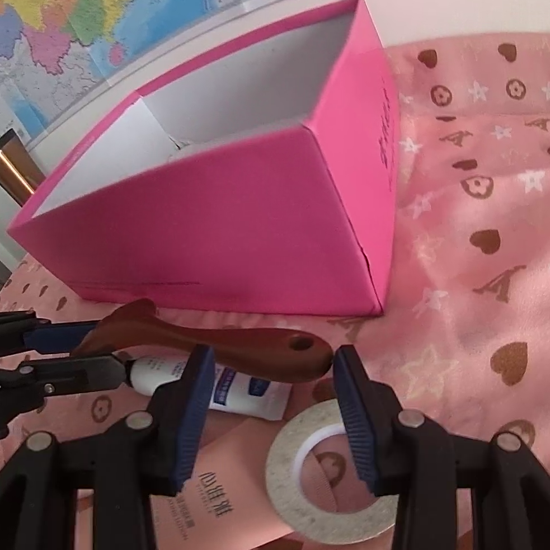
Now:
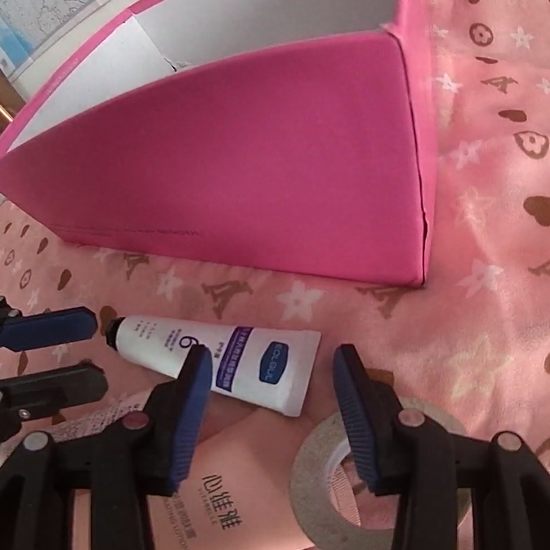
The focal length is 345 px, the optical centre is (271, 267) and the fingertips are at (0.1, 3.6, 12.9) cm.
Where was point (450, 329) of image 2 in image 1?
[401, 344]
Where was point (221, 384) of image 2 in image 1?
[217, 399]
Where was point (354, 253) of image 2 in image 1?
[319, 289]
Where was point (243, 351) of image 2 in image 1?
[235, 374]
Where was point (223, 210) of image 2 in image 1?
[215, 261]
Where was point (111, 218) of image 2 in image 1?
[124, 274]
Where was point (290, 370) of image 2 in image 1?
[273, 384]
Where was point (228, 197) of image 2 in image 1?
[218, 250]
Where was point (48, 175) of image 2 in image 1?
[67, 239]
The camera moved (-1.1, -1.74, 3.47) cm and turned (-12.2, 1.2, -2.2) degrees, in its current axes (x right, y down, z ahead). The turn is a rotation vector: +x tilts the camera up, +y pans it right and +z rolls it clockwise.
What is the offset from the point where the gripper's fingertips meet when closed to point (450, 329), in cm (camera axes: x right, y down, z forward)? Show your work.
Match in image 1: (401, 344)
Lens distortion: too large to triangulate
Estimated depth: about 11.0 cm
Right of the camera: about 6.4 cm
Down from the camera: about 2.2 cm
From the fingertips = (right, down, depth) - fingertips = (6.4, 2.2, 11.0) - (0.1, 3.6, 12.9) = (6.3, -1.4, -1.9) cm
Between the fingers? no
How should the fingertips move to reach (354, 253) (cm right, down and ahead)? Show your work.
Match in image 1: (319, 289)
Lens distortion: small
With the camera's turn undone = (319, 289) rotated by (12.2, -1.2, 2.2) degrees = (313, 217)
Disparity in x = 313 - 354 = -41 px
Pixels from centre = 313 - 271 = 42 px
Depth = (focal length * move right - pixels from centre * move ahead) / disparity = (345 * (-1.1) - 42 * 3.47) / (-41) = (-379.5 - 145.74) / (-41) = -525.24 / (-41) = 12.8 cm
Right of the camera = (x - centre x) * depth / focal length = (354 - 271) * 12.8 / 345 = 3.1 cm
Down from the camera = (y - centre y) * depth / focal length = (253 - 267) * 12.8 / 345 = -0.5 cm
From the fingertips = (right, down, depth) - fingertips = (3.1, -0.5, 12.8) - (0.1, 3.6, 12.9) = (3.0, -4.1, -0.1) cm
Between the fingers? no
